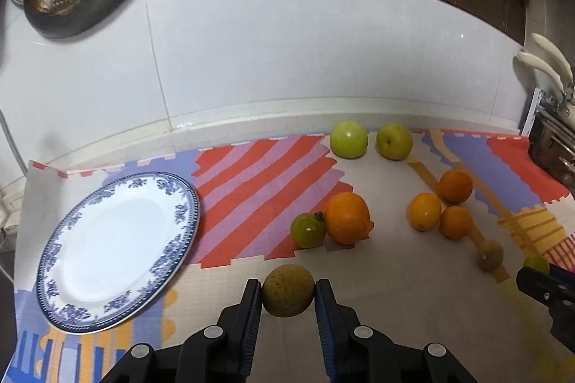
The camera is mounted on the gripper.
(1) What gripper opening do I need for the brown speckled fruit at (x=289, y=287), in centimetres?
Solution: 2.5 centimetres
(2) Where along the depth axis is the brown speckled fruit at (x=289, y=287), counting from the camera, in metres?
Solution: 0.111 metres
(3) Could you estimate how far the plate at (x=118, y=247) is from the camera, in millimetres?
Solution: 203 millimetres
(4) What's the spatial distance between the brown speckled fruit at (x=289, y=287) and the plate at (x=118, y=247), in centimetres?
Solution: 19.4 centimetres
